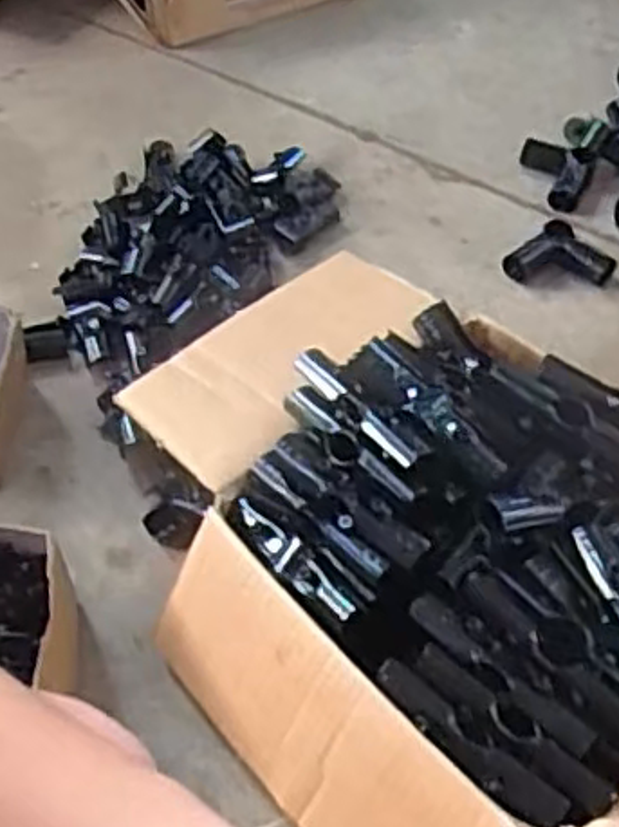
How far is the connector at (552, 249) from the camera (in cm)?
105.7
